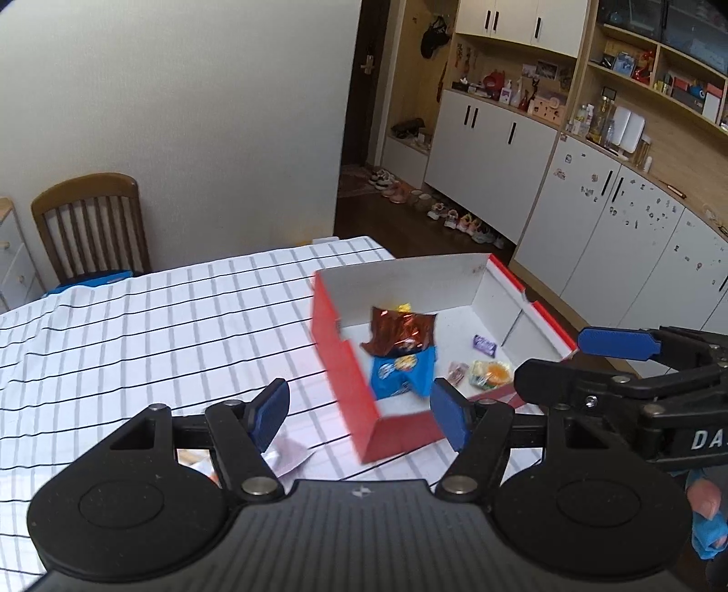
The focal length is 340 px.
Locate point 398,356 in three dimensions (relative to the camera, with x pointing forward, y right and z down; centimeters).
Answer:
(42.6, 4.8, 6.6)

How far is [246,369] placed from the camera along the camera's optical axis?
41.5 cm

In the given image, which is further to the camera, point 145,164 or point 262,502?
point 145,164

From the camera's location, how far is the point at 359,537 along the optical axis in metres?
0.05

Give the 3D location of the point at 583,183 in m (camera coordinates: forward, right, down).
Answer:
(1.466, 1.200, -0.650)

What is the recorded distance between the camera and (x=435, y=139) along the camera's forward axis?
2.33m

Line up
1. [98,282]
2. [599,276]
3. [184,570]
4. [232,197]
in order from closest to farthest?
1. [184,570]
2. [98,282]
3. [232,197]
4. [599,276]

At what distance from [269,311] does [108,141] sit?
0.90 metres

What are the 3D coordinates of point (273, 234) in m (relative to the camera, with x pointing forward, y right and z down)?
(1.360, -0.359, -0.288)

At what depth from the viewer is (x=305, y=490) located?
0.06 meters

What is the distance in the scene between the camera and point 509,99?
1.96 meters

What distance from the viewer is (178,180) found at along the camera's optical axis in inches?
39.53

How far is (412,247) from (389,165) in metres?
1.19

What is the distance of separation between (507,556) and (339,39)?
133.5 centimetres

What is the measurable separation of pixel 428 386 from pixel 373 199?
2.45 m

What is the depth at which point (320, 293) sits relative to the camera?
1.286ft

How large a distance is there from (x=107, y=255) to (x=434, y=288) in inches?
43.55

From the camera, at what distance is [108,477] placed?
0.165ft

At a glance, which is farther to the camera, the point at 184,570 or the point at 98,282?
the point at 98,282

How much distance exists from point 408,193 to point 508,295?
2352mm

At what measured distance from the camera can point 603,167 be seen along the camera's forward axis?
4.377 feet

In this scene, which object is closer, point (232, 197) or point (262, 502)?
point (262, 502)

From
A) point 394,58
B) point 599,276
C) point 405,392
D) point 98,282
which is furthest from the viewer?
point 394,58
